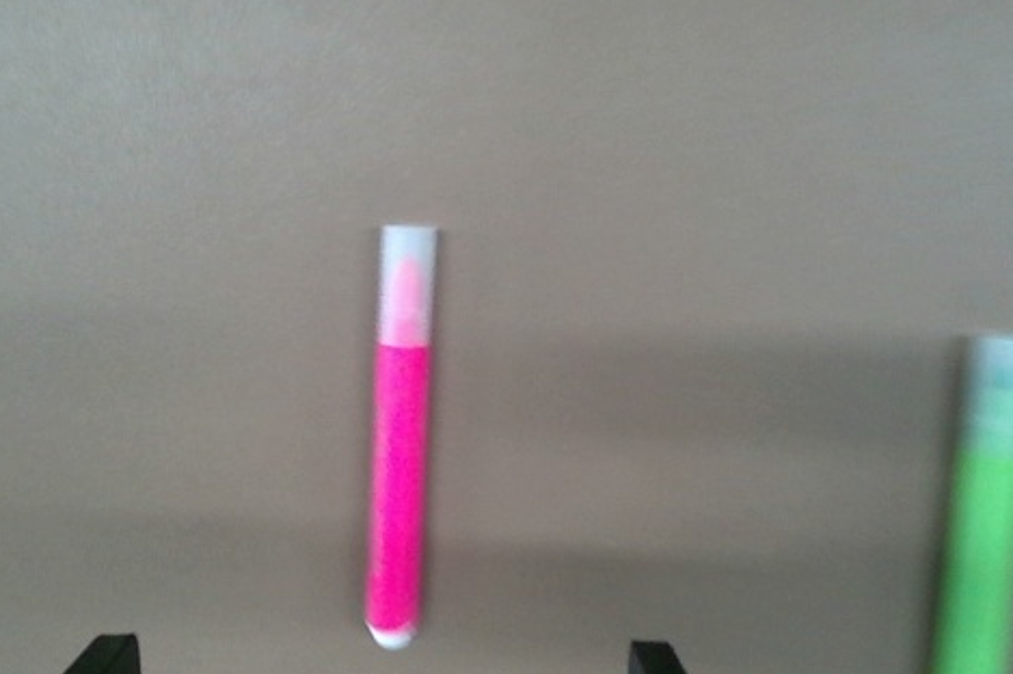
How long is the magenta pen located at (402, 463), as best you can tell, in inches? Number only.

5.3

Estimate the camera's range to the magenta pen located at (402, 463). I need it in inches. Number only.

10.2

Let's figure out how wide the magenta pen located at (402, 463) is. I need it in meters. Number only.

0.017

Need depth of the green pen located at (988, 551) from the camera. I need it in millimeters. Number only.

249

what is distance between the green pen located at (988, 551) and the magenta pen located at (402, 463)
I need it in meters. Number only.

0.179

